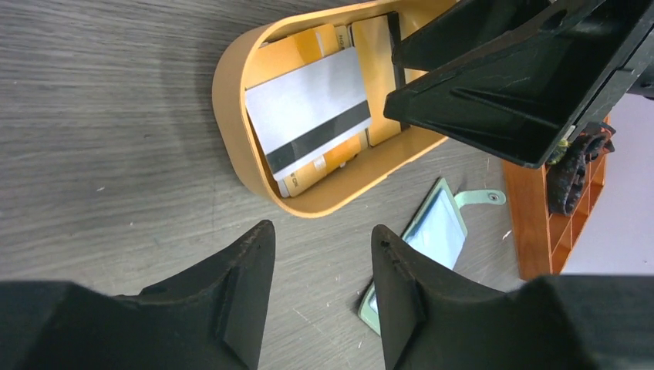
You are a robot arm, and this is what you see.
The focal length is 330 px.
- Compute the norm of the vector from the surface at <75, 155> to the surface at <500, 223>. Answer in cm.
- 48.0 cm
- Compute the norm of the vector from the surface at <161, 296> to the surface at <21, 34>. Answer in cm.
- 13.1 cm
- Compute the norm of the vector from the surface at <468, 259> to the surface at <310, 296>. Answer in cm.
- 25.5 cm
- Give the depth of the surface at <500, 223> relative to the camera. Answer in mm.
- 463 mm
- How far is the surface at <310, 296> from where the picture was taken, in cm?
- 25.4 cm
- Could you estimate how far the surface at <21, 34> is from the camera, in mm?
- 125 mm
